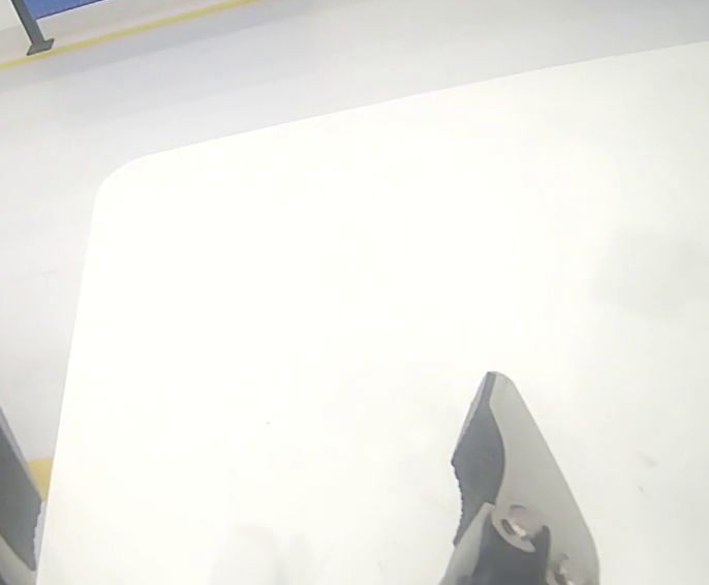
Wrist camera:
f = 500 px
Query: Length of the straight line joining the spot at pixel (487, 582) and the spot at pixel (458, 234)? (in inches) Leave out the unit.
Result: 12.0
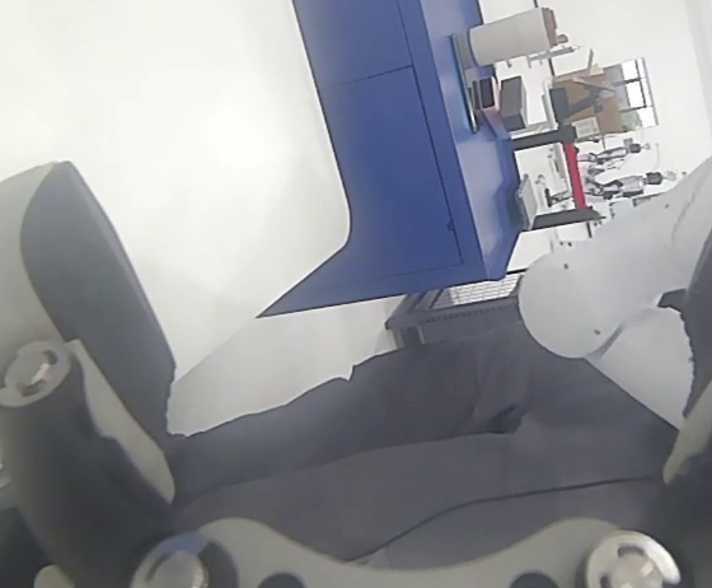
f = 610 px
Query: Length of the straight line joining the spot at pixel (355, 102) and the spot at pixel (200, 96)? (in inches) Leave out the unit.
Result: 12.5
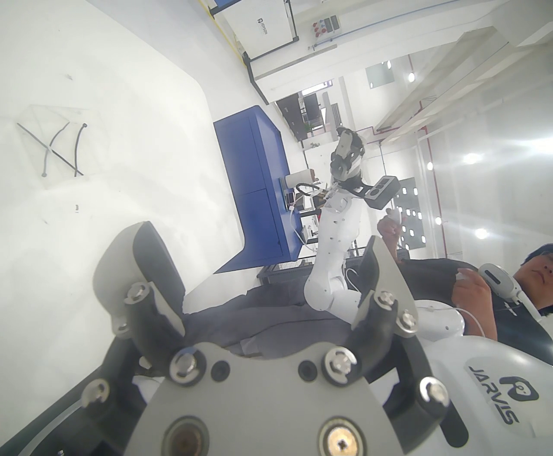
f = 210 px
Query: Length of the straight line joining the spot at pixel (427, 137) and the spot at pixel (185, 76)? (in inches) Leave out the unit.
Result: 296.4
